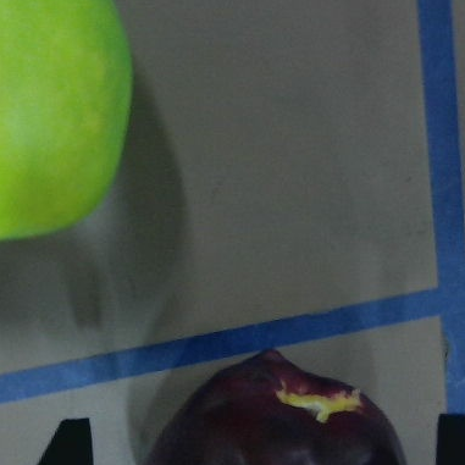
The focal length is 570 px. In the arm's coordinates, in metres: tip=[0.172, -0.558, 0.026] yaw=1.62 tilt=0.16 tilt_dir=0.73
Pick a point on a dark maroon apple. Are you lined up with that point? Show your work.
Dark maroon apple: at (277, 439)
Where the gripper would land: (260, 428)
Offset right in the image ≈ 0.001 m
Offset up in the image ≈ 0.008 m
Image right, in the arm's axes = (cos(yaw), sin(yaw)) = (cos(1.62), sin(1.62)) = (-0.049, 0.999)
Image up, in the arm's axes = (-sin(yaw), cos(yaw)) = (-0.999, -0.049)
Move = offset right · image right + offset up · image up = 0.001 · (-0.049, 0.999) + 0.008 · (-0.999, -0.049) = (-0.008, 0.001) m
New position = tip + move = (0.172, -0.558) + (-0.008, 0.001) = (0.164, -0.557) m
Length of the move = √((-0.008)² + 0.001²) = 0.008 m
Lined up (within 0.02 m)? 0.008 < 0.02, so yes
